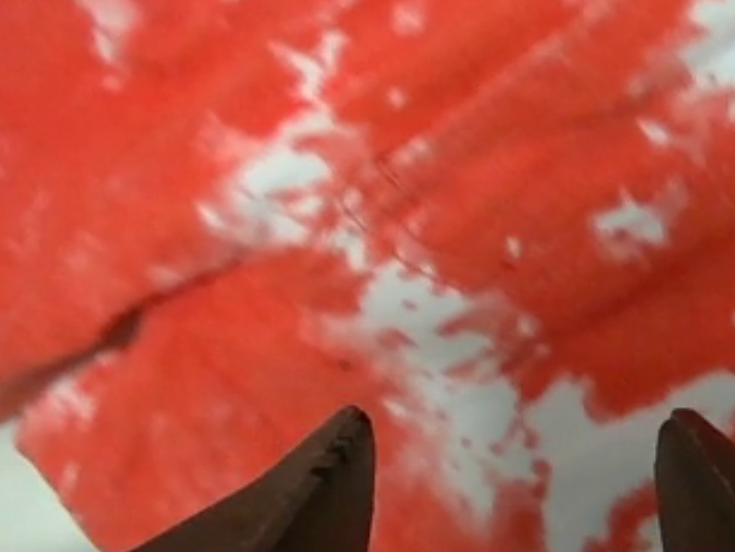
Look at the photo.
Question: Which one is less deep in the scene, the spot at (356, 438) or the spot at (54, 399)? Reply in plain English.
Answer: The spot at (356, 438) is in front.

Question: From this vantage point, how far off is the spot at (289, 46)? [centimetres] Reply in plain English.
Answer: It's about 21.9 centimetres away.

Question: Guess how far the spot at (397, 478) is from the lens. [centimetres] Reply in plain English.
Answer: Roughly 21.1 centimetres from the viewpoint.

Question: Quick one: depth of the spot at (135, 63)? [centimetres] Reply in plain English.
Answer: The camera is 26.2 centimetres from the spot at (135, 63).

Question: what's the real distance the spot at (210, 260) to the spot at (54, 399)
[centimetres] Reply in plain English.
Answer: Close to 6.5 centimetres.

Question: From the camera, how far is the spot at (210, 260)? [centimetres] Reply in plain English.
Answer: Looks like 22.0 centimetres.

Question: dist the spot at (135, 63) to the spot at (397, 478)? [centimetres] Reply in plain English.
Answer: 13.2 centimetres

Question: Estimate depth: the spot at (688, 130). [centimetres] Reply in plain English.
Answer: About 16.7 centimetres from the camera.

